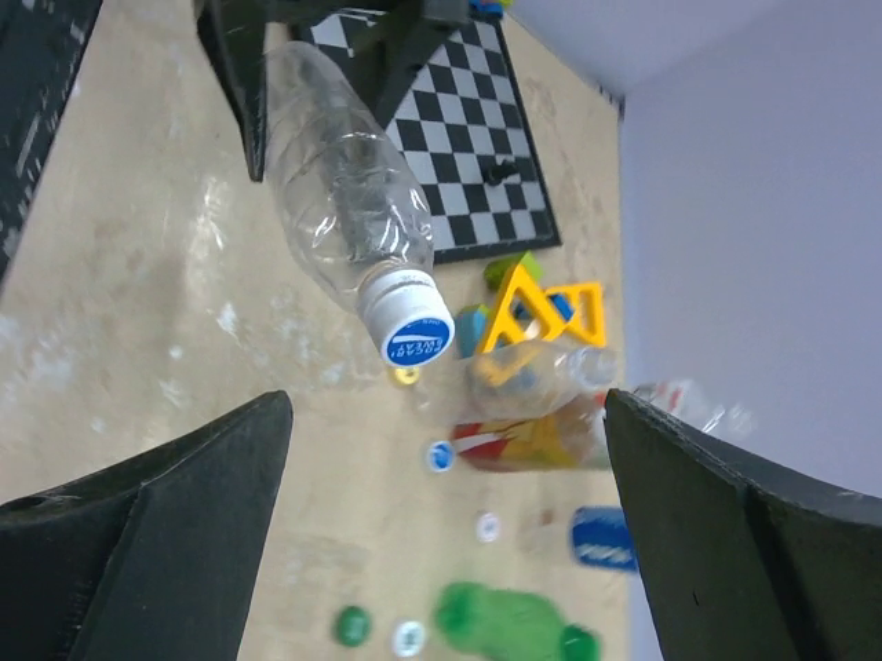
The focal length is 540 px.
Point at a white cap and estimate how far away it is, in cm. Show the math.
Pixel: (403, 310)
Endpoints: (384, 274), (428, 361)
Size in the image = sqrt((428 - 384)^2 + (361 - 274)^2) = 97 px
Actual size: about 3.6 cm
Distance = focal length * actual size / size in the image = 540 * 3.6 / 97 = 20.0 cm
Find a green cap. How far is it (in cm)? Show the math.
Pixel: (353, 620)
Endpoints: (335, 626), (370, 626)
Size in the image = 370 - 335 = 35 px
Actual size: about 2.8 cm
Distance = focal length * actual size / size in the image = 540 * 2.8 / 35 = 43.2 cm
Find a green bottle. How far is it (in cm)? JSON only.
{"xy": [500, 625], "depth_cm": 44.0}
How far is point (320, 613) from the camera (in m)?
0.44
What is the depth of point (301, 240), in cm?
21.9
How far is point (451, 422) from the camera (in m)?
0.56
